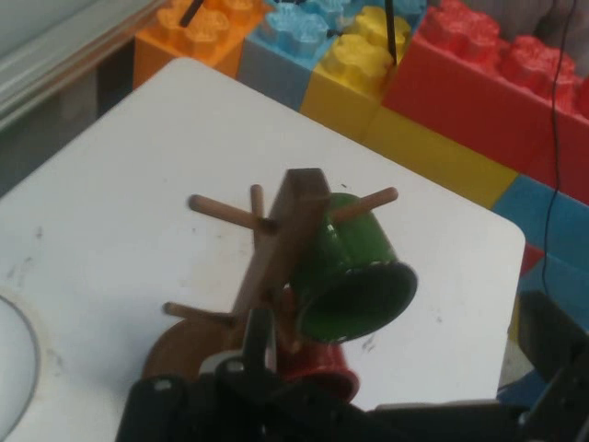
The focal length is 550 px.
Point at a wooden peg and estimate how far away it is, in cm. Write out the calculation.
Location: (364, 204)
Edges: (331, 219), (397, 190)
Size in pixels = √((397 − 331)² + (219 − 190)²) = 72 px
Actual size ≈ 4.5 cm
Depth = focal length × actual size ÷ size in pixels = 550 × 4.5 ÷ 72 = 34.4 cm
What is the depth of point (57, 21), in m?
0.905
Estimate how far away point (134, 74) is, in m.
1.086
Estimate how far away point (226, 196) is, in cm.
70.9
